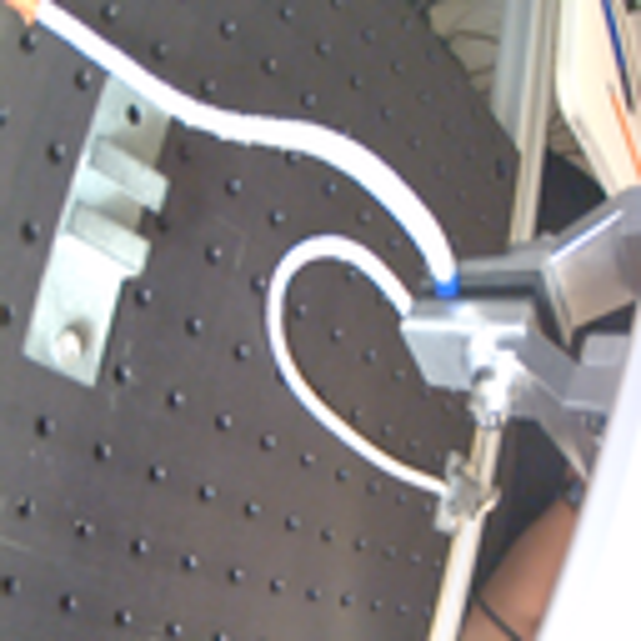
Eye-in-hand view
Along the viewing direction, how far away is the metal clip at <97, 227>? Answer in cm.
16.8
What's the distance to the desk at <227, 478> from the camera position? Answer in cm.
23.3
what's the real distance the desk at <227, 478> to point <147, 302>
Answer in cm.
6.9
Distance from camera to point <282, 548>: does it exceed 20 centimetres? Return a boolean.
true
